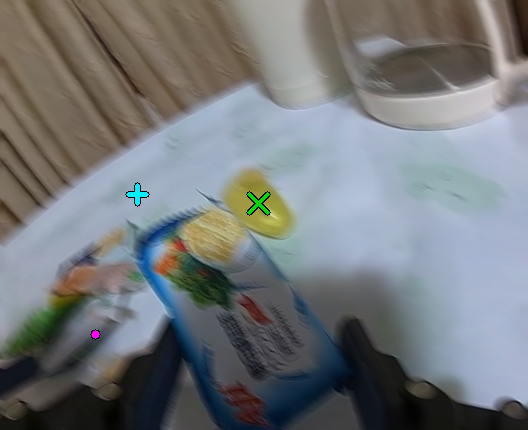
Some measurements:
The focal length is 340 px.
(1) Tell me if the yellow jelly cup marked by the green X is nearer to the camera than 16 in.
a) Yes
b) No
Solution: a)
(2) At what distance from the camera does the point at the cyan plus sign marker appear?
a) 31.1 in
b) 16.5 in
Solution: b)
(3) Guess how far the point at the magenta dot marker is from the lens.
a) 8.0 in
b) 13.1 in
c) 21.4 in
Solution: a)
